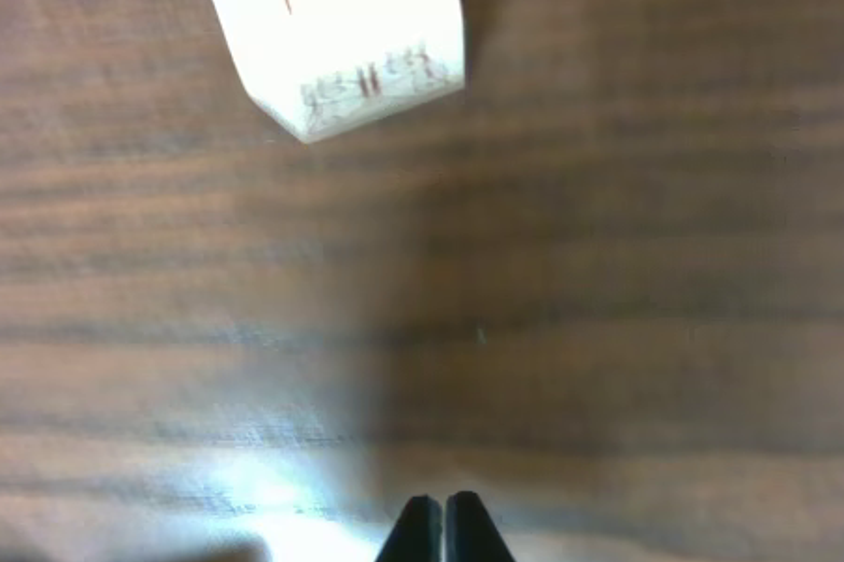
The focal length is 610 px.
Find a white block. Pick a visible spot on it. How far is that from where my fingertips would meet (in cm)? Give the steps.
Where the fingertips would meet: at (435, 541), depth: about 9.5 cm
White block: at (344, 49), depth: about 7.9 cm
Forward = object depth - fingertip depth = 7.9 - 9.5 = -1.6 cm
Right of the fingertips: about -1.2 cm
Down from the fingertips: about -7.0 cm
Straight-line distance = sqrt(forward^2 + right^2 + down^2) = sqrt((-1.6)^2 + (-1.2)^2 + (-7.0)^2) = 7.3 cm
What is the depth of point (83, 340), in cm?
11.2
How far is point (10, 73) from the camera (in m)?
0.109
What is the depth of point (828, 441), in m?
0.108
